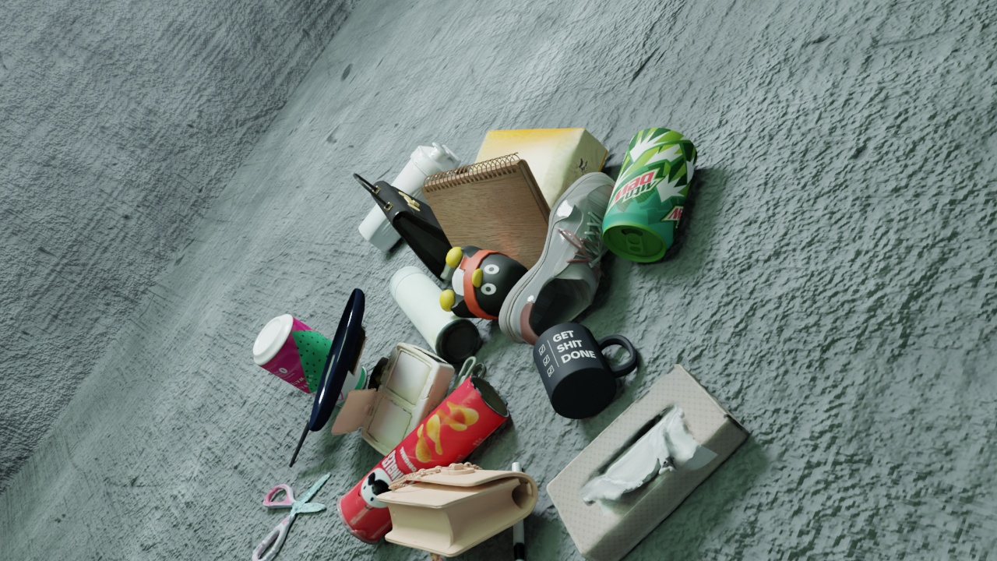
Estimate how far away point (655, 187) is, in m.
0.795
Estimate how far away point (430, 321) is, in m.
1.017
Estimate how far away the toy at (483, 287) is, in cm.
94.5
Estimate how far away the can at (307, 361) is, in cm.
111.2
